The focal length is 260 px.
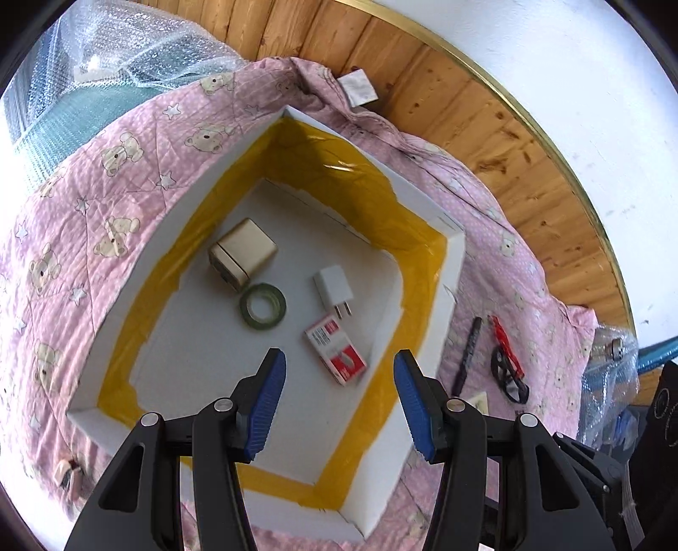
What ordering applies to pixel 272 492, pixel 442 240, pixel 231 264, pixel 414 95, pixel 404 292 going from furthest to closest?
pixel 414 95
pixel 404 292
pixel 442 240
pixel 231 264
pixel 272 492

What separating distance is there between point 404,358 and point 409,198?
188 millimetres

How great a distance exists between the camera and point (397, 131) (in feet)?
1.241

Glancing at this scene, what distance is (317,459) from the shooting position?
0.236 m

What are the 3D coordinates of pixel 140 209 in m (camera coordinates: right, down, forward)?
(-0.239, -0.093, 0.235)

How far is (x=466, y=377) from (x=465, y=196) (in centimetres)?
32.1

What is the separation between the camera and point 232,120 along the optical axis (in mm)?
301

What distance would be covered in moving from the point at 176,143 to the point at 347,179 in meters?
0.235

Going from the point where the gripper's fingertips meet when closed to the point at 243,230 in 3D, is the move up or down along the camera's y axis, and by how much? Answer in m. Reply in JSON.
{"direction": "up", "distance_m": 0.088}

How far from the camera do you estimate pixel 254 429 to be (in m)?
0.071

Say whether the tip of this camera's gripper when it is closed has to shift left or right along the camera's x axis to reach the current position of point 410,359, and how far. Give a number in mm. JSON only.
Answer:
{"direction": "right", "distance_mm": 32}

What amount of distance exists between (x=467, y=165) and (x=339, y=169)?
307mm

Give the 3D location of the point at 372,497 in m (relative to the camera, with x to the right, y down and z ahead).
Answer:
(0.025, 0.161, 0.150)

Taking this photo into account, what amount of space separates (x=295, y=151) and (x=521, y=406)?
573mm

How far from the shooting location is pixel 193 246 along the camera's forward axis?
20.7 centimetres

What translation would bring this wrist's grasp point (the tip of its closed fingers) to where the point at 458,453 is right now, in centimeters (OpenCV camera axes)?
(3.4, 1.2, -7.4)

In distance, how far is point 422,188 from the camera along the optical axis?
0.408m

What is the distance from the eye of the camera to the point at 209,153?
0.282 meters

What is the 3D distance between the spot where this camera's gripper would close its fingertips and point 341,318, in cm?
16.5

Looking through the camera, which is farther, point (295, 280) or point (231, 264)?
point (295, 280)

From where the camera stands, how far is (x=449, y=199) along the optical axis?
41.9 centimetres

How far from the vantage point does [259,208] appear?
0.945 ft

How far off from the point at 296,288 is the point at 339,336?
0.071 meters

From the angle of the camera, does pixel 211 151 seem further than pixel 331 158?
Yes

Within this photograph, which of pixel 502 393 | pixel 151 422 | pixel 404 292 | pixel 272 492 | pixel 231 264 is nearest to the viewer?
pixel 151 422

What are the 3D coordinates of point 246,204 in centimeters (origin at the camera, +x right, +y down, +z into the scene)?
(-10.7, -9.6, 27.9)

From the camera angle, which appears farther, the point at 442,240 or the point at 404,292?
the point at 404,292
